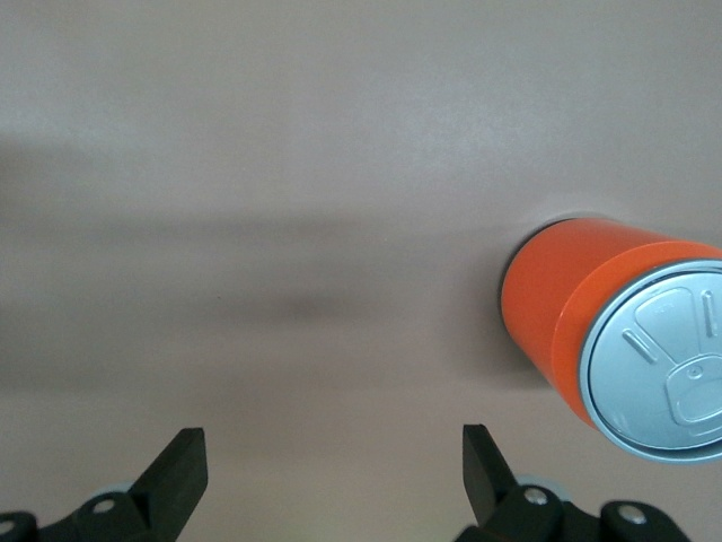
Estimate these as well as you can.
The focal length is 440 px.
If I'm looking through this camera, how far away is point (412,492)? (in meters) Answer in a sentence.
The range from the camera to point (412,492) is 0.599 meters.
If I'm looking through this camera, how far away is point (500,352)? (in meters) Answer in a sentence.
The range from the camera to point (500,352) is 0.545 meters.
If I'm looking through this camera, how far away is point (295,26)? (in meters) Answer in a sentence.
The range from the camera to point (295,26) is 0.470 meters.
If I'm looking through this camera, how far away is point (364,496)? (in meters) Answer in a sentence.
The range from the camera to point (364,496) is 0.604 meters.
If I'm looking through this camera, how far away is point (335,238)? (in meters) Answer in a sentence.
The range from the camera to point (335,238) is 0.522 meters.
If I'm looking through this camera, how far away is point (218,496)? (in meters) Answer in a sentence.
The range from the camera to point (218,496) is 0.616 meters.
